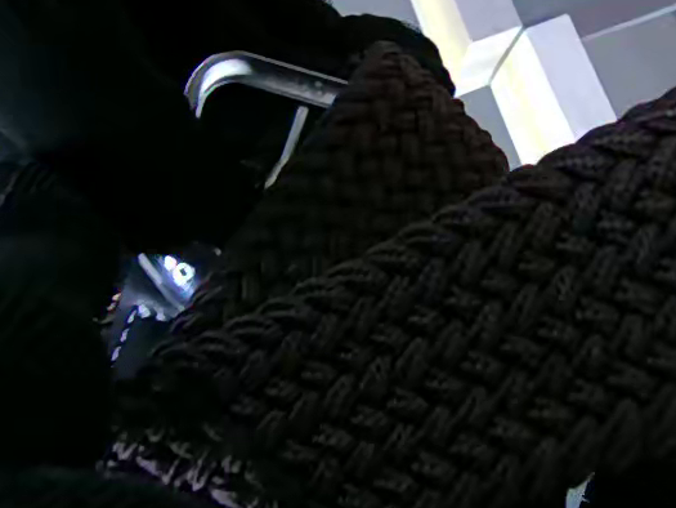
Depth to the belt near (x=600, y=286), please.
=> ~3.1 in
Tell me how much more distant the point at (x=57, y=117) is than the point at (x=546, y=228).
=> ~0.8 in
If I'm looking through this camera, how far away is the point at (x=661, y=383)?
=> ~3.0 in
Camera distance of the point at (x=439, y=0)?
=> ~19.5 in
